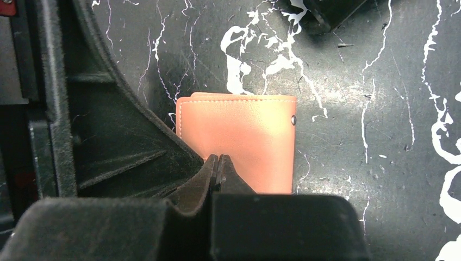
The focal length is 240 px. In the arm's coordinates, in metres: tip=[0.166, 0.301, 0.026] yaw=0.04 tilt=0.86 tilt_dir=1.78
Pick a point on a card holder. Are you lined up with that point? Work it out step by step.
Card holder: at (239, 126)
Spot straight below the gripper: (225, 156)
Error right in the image ≈ 0.013 m
Error up in the image ≈ 0.023 m
Image right, in the arm's axes = (cos(yaw), sin(yaw)) = (cos(0.04), sin(0.04)) = (0.999, 0.040)
Image up, in the arm's axes = (-sin(yaw), cos(yaw)) = (-0.040, 0.999)
Move = error right × image right + error up × image up = 0.013 × (0.999, 0.040) + 0.023 × (-0.040, 0.999) = (0.012, 0.023) m
New position = tip + move = (0.166, 0.301) + (0.012, 0.023) = (0.178, 0.324) m
Length of the move = √(0.012² + 0.023²) = 0.026 m
Lined up (within 0.02 m)? 0.026 ≥ 0.02, so no
